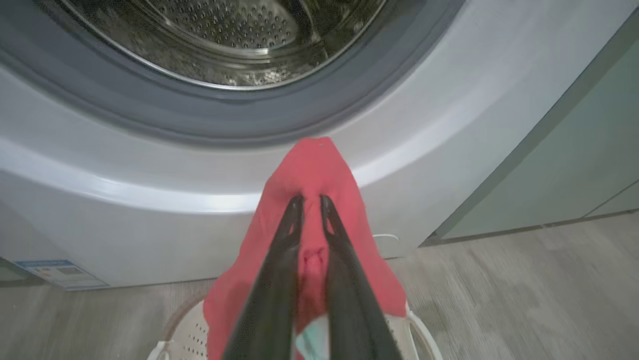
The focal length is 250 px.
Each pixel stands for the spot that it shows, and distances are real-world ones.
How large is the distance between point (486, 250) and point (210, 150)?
0.63 meters

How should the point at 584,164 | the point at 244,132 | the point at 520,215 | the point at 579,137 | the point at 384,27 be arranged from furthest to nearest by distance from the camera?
the point at 520,215
the point at 584,164
the point at 579,137
the point at 244,132
the point at 384,27

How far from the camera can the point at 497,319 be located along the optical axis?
460 millimetres

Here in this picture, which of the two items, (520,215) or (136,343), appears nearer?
(136,343)

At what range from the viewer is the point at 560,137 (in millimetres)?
277

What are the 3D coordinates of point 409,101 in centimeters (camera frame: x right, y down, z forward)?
(8.2, -6.3, 22.0)

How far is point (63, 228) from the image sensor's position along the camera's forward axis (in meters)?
0.25

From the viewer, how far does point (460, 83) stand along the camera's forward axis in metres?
0.21

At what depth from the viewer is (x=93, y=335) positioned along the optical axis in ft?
1.22

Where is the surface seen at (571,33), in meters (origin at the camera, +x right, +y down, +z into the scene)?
(0.186, -0.101, 0.168)

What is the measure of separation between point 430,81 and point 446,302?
1.475 ft

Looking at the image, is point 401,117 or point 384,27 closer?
point 384,27

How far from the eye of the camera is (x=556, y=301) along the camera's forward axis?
49.9 centimetres

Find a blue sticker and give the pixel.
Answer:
[60,272]

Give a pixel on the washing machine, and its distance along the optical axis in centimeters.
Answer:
(100, 164), 21.6 centimeters

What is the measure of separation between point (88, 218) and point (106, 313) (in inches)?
10.53

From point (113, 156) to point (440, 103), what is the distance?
0.29m

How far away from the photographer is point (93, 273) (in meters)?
0.34

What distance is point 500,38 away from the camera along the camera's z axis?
0.18 metres
